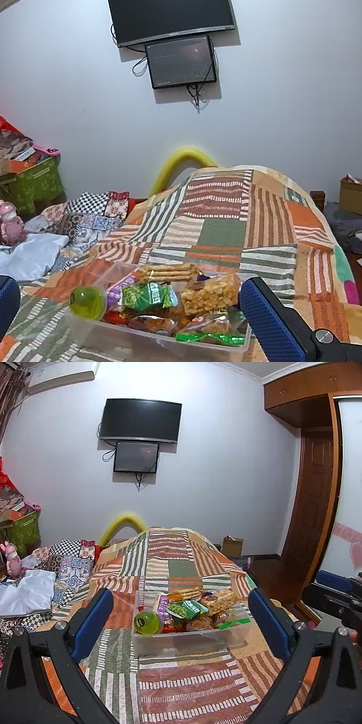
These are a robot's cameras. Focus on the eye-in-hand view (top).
far object the round green jelly cup at pixel (87, 300) vs the point at (227, 111): point at (227, 111)
depth at the biscuit pack at pixel (170, 274) (m): 0.36
the green bin at pixel (25, 184) depth (m): 1.51
the point at (219, 160) z-depth (m): 1.71
the point at (36, 28)–the round green jelly cup at pixel (87, 300) distance (m): 2.05
